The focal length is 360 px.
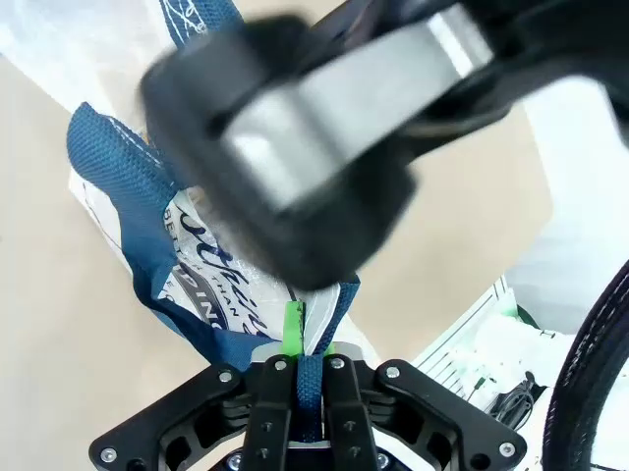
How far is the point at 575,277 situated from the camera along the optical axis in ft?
2.548

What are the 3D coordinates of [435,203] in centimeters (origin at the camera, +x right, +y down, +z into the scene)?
(17.0, -5.2, 47.9)

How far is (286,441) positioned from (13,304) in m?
0.366

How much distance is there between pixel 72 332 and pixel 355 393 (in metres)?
0.339

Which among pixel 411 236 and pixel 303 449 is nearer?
pixel 303 449

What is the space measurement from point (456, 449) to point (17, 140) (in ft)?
1.393

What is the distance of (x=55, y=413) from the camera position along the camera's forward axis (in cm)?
29.0

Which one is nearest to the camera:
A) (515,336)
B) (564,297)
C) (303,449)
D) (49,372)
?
(303,449)

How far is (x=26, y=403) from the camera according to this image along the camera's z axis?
274mm

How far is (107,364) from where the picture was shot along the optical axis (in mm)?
318

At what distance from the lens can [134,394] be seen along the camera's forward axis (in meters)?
0.329

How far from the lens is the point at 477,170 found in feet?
1.677

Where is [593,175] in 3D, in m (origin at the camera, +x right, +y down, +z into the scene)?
(0.617, -0.145, 0.608)

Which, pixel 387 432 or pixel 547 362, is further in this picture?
pixel 547 362

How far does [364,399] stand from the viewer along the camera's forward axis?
102 mm

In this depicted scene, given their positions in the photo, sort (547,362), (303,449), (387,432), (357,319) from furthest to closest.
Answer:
1. (547,362)
2. (357,319)
3. (387,432)
4. (303,449)

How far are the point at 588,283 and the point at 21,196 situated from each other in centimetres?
115.1

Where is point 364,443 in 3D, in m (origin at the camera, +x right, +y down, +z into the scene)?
(0.012, 0.047, 0.073)

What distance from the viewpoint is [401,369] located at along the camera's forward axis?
0.106 m

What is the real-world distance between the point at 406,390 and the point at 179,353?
316mm

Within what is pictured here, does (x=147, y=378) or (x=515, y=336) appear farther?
(x=515, y=336)

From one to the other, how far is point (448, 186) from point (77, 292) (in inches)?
19.29

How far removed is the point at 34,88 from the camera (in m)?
0.269
